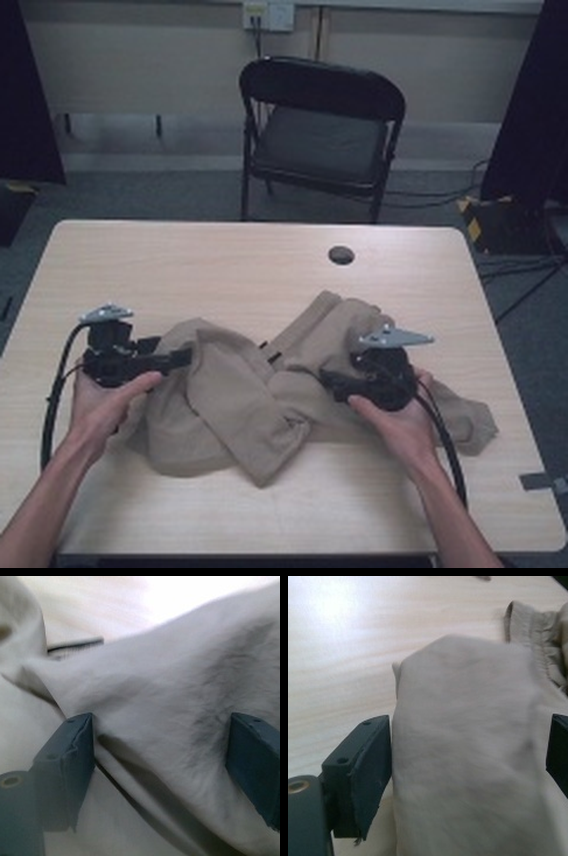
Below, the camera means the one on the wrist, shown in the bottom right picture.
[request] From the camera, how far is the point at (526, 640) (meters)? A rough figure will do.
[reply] 0.30 m
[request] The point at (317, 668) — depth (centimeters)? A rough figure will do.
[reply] 18 cm
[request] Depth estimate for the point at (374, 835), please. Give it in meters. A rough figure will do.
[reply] 0.14 m
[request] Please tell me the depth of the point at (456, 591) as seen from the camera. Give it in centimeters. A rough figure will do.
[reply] 33 cm
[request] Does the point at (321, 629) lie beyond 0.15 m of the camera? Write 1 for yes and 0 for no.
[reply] 1
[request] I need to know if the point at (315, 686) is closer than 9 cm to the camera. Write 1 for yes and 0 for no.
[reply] 0
